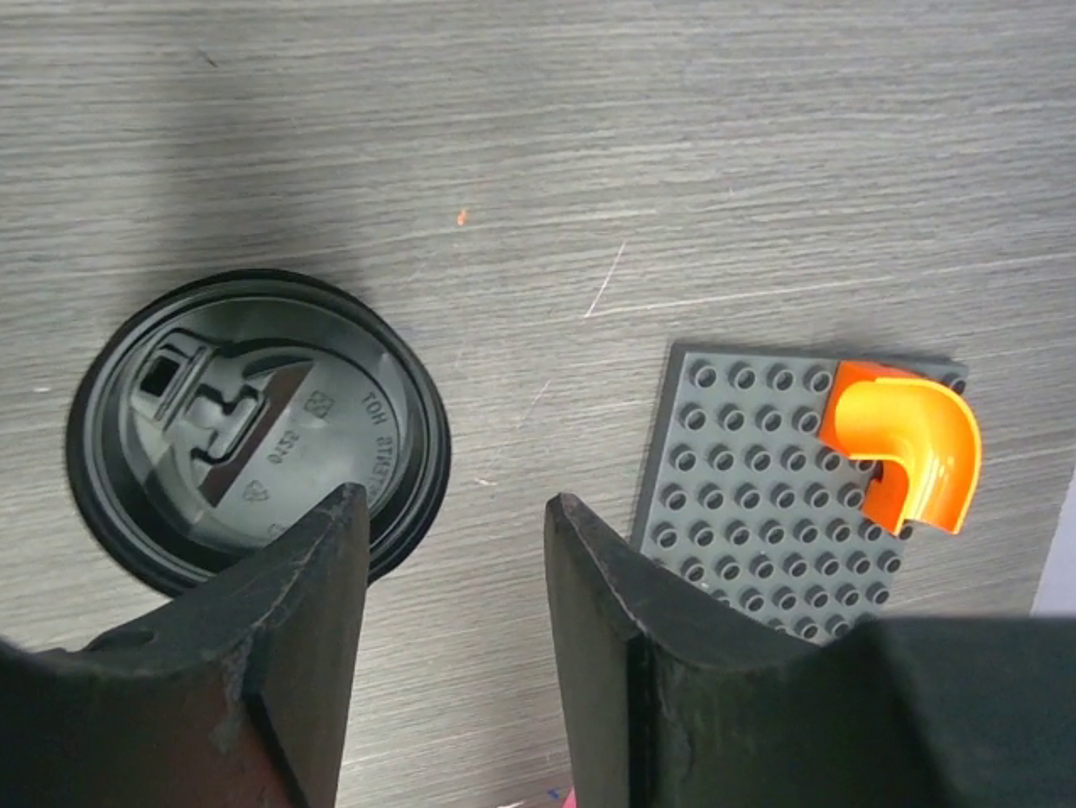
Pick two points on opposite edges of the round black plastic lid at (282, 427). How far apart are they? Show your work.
Physical size ≈ 9.0 cm
Edges: (68, 440), (444, 418)
Size in pixels = √((444 − 68)² + (440 − 418)²) = 377 px
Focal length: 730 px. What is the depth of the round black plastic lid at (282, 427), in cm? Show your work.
Depth = focal length × physical size ÷ size in pixels = 730 × 9.0 ÷ 377 = 17.4 cm
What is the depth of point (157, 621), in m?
0.080
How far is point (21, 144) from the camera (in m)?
0.192
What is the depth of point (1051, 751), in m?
0.030
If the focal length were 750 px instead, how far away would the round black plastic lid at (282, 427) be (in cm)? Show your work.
Depth = focal length × physical size ÷ size in pixels = 750 × 9.0 ÷ 377 = 17.9 cm
